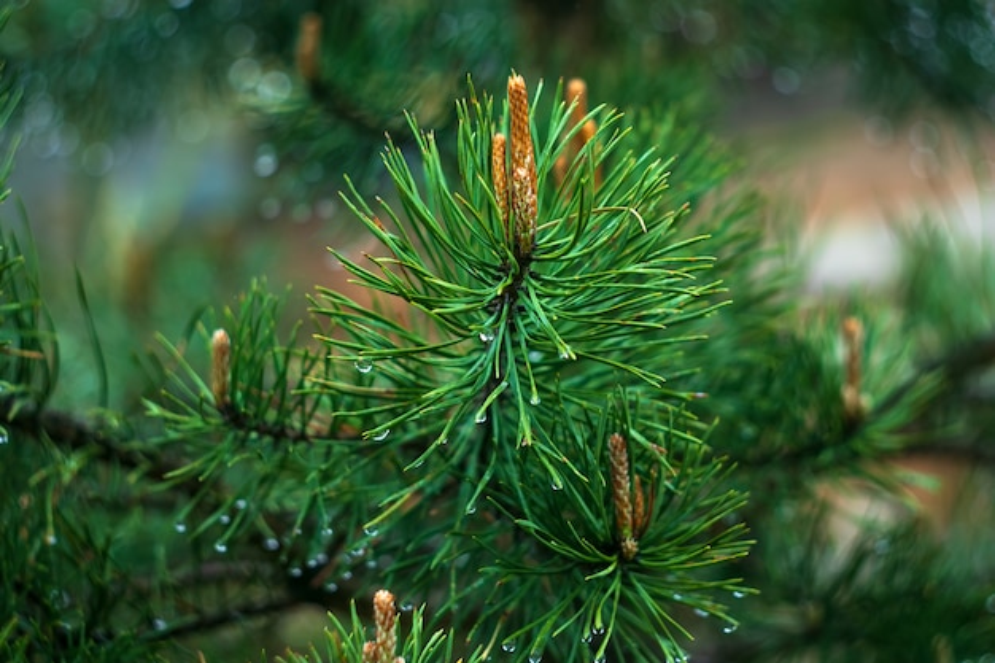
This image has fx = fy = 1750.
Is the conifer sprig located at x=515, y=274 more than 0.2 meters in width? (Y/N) N.
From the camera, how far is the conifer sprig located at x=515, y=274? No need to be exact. 0.43 meters.
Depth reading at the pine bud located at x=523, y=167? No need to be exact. 0.42 meters.
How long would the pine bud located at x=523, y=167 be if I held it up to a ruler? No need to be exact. 0.04 meters.
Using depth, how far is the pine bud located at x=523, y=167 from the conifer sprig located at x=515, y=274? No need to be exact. 0.03 meters.
